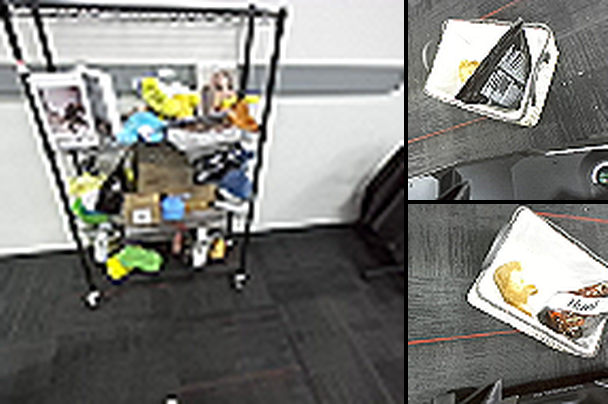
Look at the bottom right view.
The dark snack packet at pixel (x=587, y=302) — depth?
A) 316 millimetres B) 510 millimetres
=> B
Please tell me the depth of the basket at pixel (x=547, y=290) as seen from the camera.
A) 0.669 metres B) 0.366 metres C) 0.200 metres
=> A
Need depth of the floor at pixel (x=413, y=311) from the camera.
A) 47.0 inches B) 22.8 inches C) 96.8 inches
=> B
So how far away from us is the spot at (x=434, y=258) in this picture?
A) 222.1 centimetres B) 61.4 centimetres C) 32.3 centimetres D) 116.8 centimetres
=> B
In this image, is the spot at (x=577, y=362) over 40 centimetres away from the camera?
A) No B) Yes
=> B
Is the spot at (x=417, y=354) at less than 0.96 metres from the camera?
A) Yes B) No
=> A
